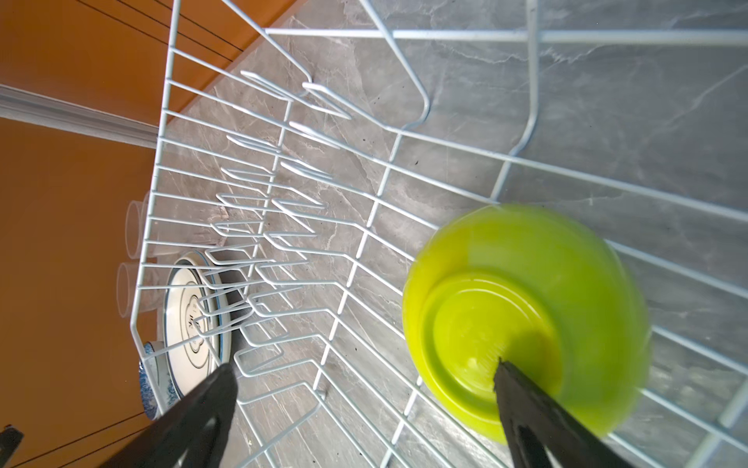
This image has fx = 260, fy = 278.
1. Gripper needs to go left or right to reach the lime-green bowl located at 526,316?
Right.
